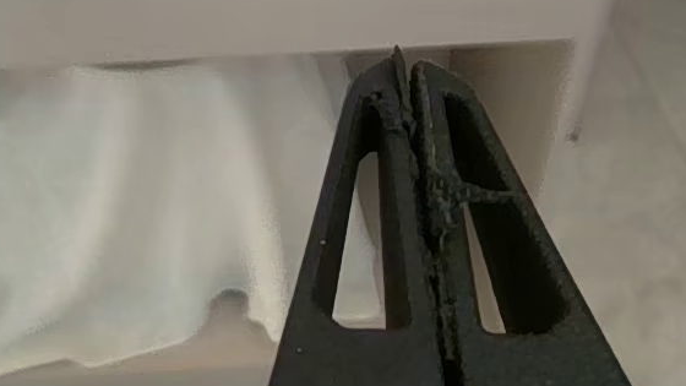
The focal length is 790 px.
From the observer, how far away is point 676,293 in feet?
4.27

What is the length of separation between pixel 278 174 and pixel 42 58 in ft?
0.85

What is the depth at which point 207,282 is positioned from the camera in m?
0.79

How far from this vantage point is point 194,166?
68.6 cm

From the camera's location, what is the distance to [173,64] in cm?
62.6

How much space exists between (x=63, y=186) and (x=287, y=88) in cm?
21.4

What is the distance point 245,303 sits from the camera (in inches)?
32.75

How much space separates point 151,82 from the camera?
0.63 metres

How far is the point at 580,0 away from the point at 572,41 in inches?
1.41

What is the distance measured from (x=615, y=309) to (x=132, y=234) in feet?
2.77

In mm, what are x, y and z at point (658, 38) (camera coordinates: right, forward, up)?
(666, 1669, 328)

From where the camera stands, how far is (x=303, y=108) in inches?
27.73

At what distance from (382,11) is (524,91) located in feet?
0.64

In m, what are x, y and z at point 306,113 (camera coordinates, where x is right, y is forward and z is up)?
(-0.032, 0.708, 0.072)

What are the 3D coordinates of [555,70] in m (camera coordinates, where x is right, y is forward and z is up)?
(0.151, 0.566, 0.088)

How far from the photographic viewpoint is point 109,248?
2.401 ft

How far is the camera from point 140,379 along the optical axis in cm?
80.5

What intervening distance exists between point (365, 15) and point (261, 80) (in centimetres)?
18.9
